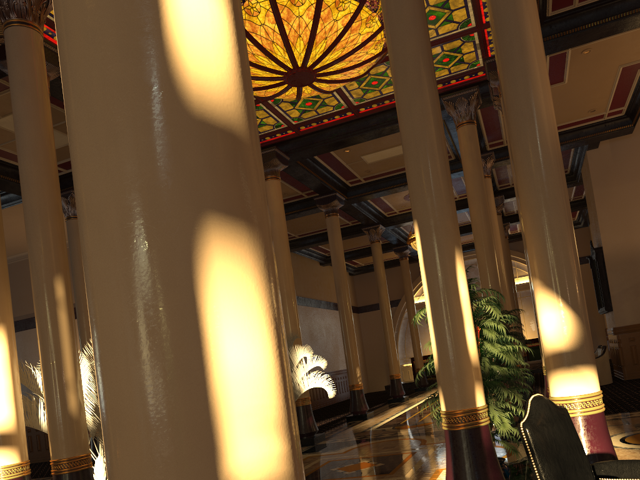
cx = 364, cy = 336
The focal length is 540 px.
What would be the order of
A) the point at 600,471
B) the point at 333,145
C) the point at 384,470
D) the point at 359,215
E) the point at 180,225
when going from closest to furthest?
the point at 180,225
the point at 600,471
the point at 384,470
the point at 333,145
the point at 359,215

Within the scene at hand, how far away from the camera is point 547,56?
30.9 feet

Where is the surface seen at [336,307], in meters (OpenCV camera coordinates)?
(-1.20, -1.30, 24.44)

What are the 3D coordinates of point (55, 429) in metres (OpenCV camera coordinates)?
(-2.98, 0.90, 5.30)

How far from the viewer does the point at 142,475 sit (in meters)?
0.87

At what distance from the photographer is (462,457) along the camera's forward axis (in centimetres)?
409

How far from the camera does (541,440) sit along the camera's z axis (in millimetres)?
2461

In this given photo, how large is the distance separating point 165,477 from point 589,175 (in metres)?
15.1

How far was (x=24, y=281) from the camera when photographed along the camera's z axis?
54.0 ft

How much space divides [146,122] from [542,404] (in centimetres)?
224

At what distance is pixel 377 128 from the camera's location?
34.9 ft

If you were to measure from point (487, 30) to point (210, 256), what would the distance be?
9.03 m

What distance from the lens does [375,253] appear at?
18019 millimetres

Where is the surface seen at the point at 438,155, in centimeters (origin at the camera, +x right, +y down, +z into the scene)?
(57, -141, 422)

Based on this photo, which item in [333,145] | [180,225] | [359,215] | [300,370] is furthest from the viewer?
[359,215]

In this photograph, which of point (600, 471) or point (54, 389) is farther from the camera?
point (54, 389)

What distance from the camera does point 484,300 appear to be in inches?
182

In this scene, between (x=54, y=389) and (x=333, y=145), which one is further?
(x=333, y=145)

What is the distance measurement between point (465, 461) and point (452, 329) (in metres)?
1.00

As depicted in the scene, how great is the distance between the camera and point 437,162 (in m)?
4.21

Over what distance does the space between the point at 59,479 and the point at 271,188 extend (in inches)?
282

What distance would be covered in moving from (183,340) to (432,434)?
882cm

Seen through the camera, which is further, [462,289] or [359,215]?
[359,215]
